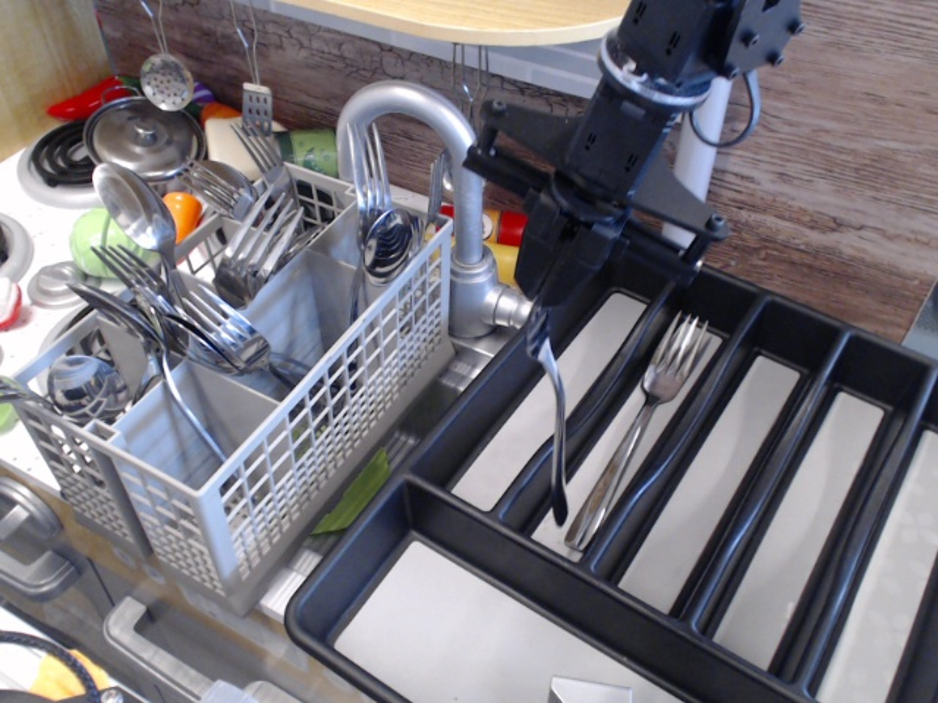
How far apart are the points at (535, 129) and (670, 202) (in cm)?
5.7
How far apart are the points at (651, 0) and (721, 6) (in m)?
0.023
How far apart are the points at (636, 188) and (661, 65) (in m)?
0.049
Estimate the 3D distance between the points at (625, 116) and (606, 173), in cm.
2.4
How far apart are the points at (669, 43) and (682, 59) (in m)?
0.007
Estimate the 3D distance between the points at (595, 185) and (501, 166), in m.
0.041
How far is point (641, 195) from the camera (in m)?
0.325
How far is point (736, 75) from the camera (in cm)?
28.8
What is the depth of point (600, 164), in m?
0.318
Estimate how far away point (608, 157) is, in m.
0.315
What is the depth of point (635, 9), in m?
0.284
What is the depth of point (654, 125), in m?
0.300
